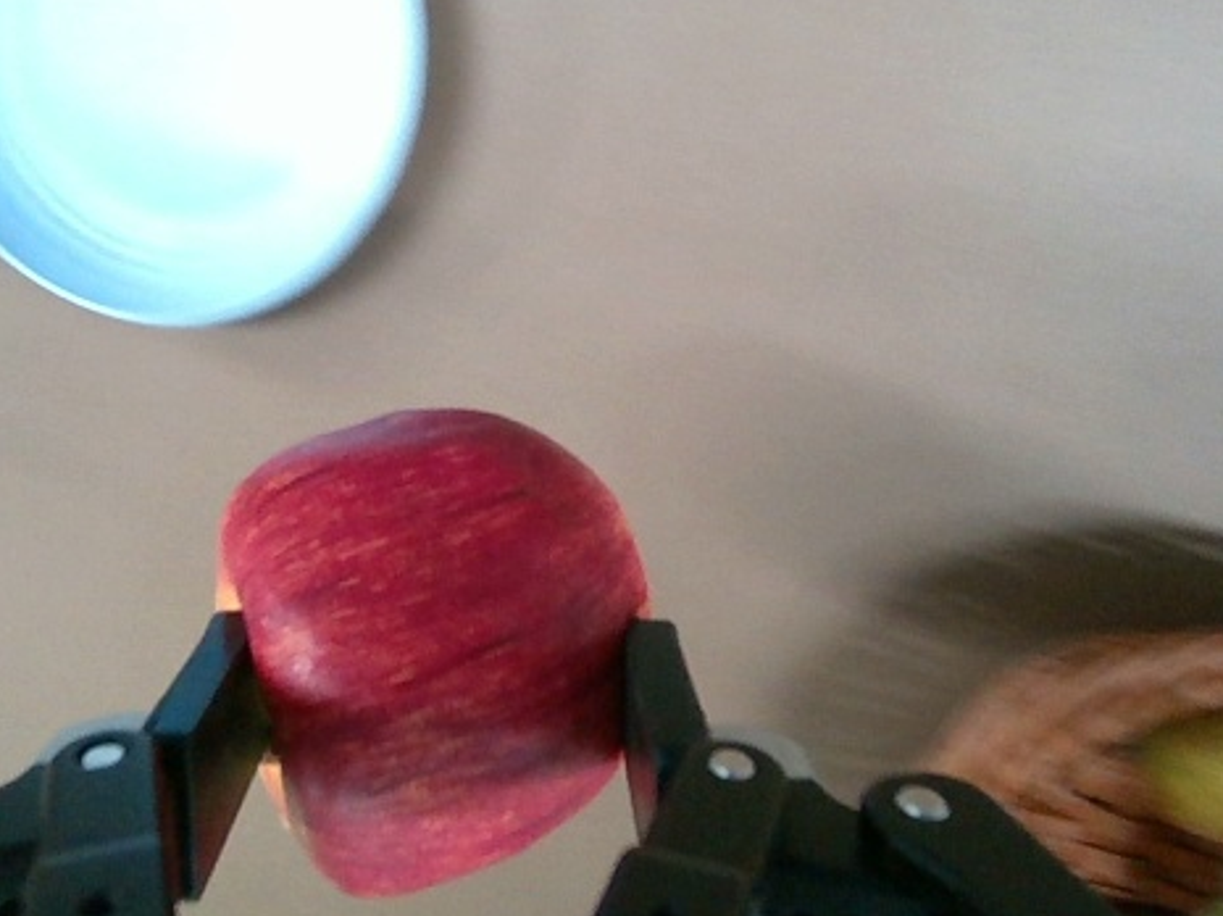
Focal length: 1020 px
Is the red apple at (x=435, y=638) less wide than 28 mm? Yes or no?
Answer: no
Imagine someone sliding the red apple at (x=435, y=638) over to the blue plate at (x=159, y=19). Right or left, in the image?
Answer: left
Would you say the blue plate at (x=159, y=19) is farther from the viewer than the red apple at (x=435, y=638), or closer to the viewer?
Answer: farther
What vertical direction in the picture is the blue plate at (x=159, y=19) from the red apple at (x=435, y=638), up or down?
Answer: up
